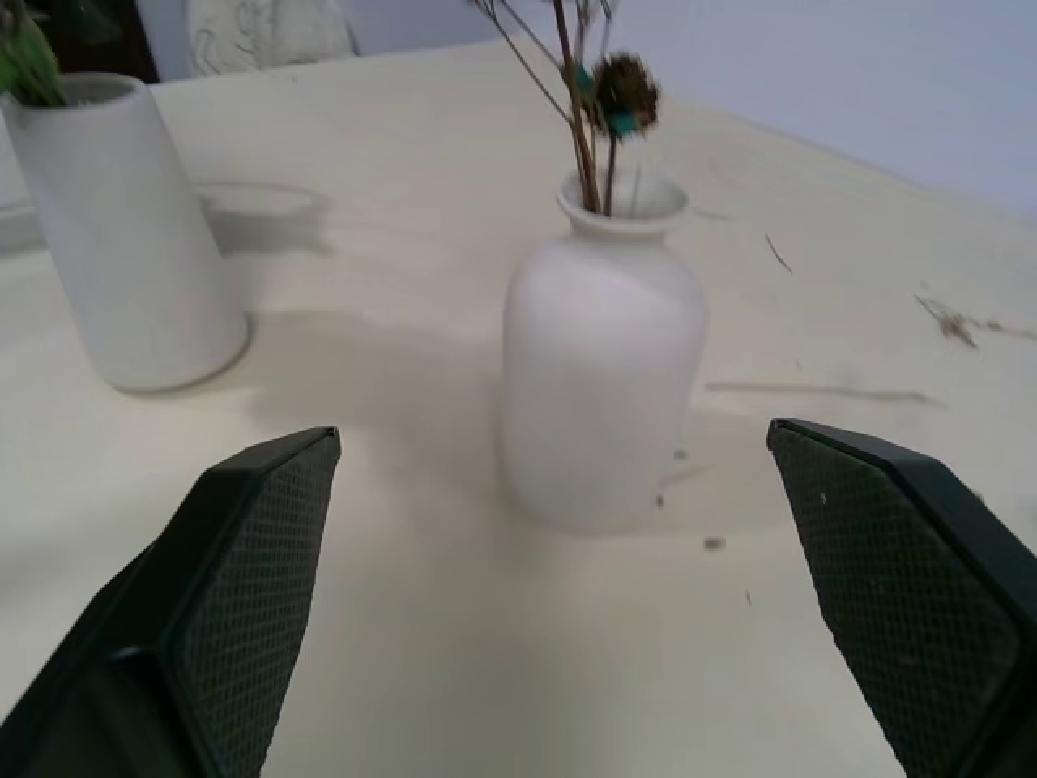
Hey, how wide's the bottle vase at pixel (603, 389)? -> That'd be about 7.5 cm.
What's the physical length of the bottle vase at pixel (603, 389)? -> I'd put the bottle vase at pixel (603, 389) at 13.8 cm.
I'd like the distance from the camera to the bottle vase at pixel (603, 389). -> I'd estimate 23.1 cm.
